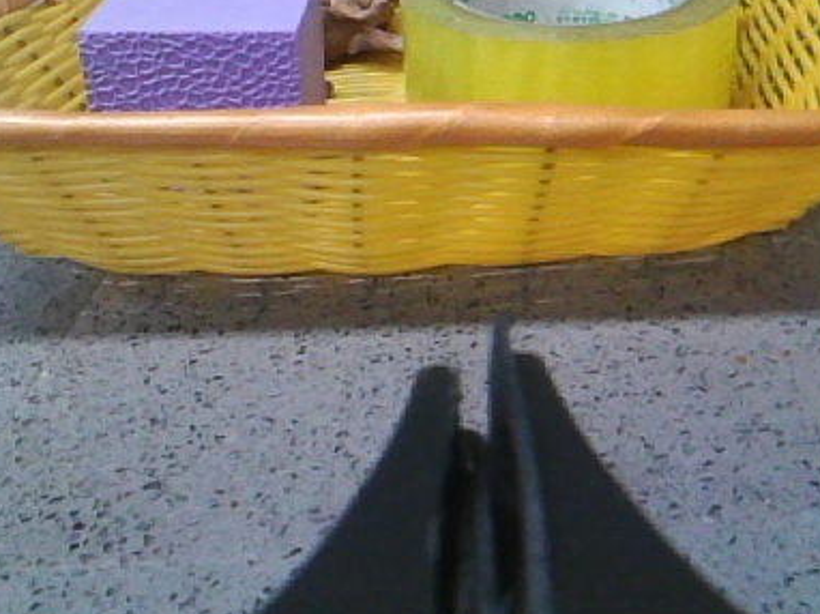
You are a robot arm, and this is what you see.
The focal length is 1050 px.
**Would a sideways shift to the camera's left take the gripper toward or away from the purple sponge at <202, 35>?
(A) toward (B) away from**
(A)

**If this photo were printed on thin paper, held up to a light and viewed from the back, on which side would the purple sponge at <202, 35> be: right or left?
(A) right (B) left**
(A)

